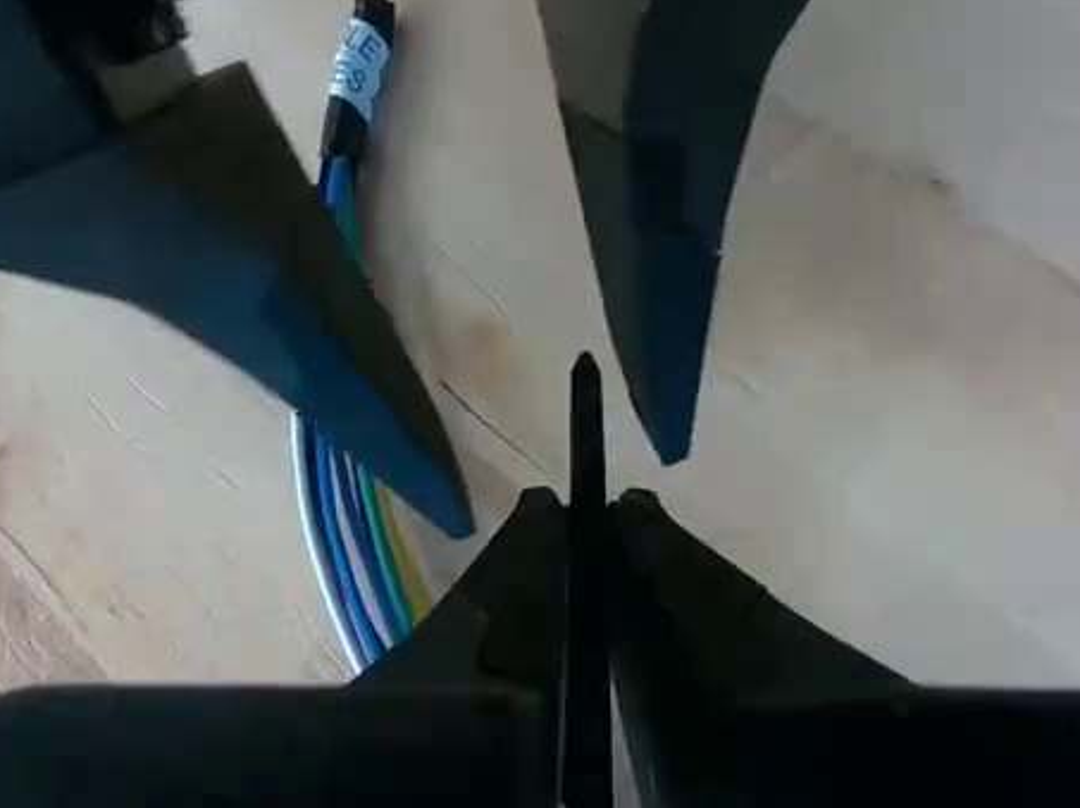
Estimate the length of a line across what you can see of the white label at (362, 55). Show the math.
Actual size: about 1.6 cm
Edges: (350, 100), (370, 27)
Apparent size = sqrt((370 - 350)^2 + (100 - 27)^2) = 76 px
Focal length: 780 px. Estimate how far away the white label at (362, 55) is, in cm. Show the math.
Depth = focal length * actual size / apparent size = 780 * 1.6 / 76 = 16.4 cm
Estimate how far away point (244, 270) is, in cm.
8.4
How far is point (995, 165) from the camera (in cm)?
13.6
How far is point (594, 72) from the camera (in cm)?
7.8
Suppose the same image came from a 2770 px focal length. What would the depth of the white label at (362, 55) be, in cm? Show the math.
Depth = focal length * actual size / apparent size = 2770 * 1.6 / 76 = 58.3 cm
